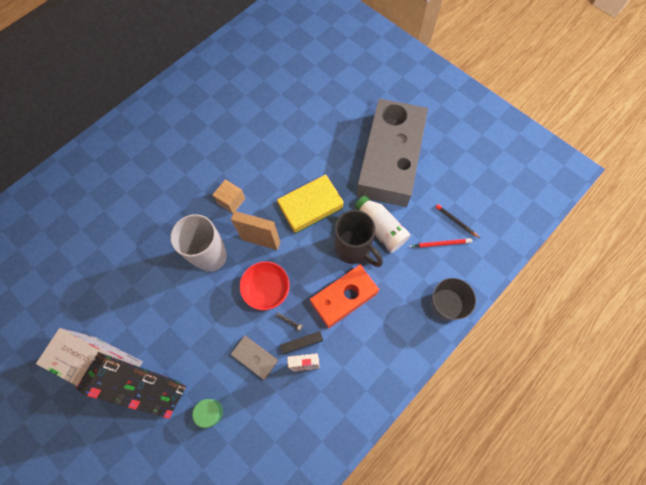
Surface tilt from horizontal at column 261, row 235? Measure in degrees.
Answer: About 90 deg.
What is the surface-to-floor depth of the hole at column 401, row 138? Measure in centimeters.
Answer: About 0.5 centimetres.
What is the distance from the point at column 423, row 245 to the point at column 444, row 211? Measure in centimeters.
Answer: About 8.3 centimetres.
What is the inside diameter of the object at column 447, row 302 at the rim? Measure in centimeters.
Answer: About 7.0 centimetres.
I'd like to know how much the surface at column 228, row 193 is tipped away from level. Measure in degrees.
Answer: About 0 deg.
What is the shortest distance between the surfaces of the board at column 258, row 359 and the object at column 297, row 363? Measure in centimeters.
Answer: About 2.5 centimetres.
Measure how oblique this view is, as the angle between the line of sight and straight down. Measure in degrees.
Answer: About 20 deg.
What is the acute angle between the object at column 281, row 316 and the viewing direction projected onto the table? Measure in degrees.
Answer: About 57 deg.
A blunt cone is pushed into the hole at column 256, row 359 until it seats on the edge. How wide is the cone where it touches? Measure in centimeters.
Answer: About 1.4 centimetres.
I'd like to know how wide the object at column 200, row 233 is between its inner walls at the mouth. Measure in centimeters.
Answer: About 6.9 centimetres.
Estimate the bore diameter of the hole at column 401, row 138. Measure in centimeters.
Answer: About 2.3 centimetres.
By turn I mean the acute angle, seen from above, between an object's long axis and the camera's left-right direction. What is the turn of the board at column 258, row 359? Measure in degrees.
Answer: About 35 deg.
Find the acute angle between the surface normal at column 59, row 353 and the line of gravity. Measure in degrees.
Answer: About 0 deg.
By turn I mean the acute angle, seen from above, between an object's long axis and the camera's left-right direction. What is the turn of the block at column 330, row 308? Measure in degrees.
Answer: About 35 deg.
